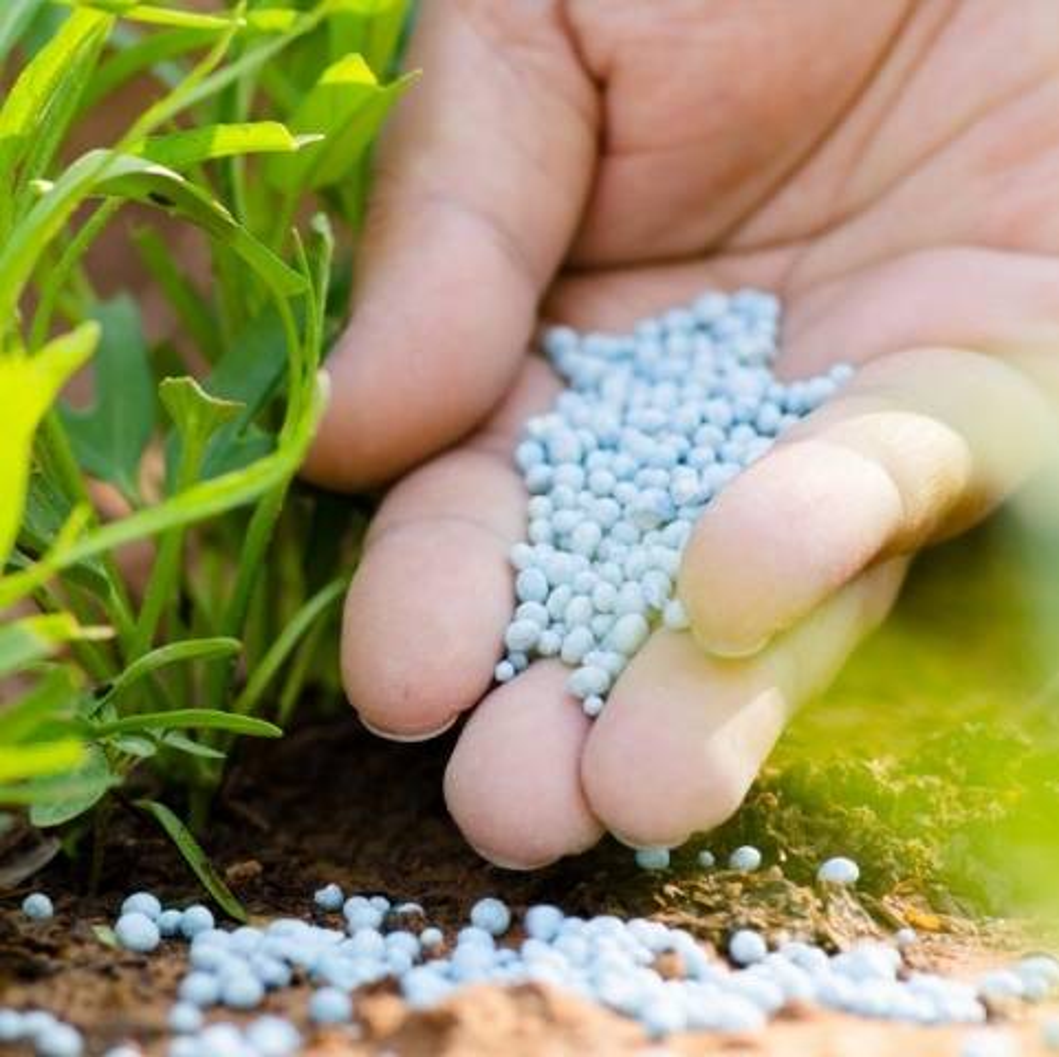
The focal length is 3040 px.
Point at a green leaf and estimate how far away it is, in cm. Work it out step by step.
Location: (115, 399)
Edges: (111, 481), (124, 296)
Size in the image = √((124 − 111)² + (481 − 296)²) = 185 px
True size ≈ 2.2 cm
Depth = focal length × true size ÷ size in the image = 3040 × 2.2 ÷ 185 = 36.2 cm
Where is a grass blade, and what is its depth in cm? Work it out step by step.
Location: (188, 723)
Edges: (91, 727), (282, 732)
Size in the image = √((282 − 91)² + (732 − 727)²) = 191 px
True size ≈ 1.9 cm
Depth = focal length × true size ÷ size in the image = 3040 × 1.9 ÷ 191 = 30.2 cm
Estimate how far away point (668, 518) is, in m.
0.34
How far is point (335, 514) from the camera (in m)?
0.38
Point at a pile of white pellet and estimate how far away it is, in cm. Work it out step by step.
Location: (637, 476)
Edges: (509, 679), (738, 291)
Size in the image = √((738 − 509)² + (679 − 291)²) = 451 px
True size ≈ 5.2 cm
Depth = focal length × true size ÷ size in the image = 3040 × 5.2 ÷ 451 = 35.1 cm
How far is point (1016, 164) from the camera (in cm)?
37.7
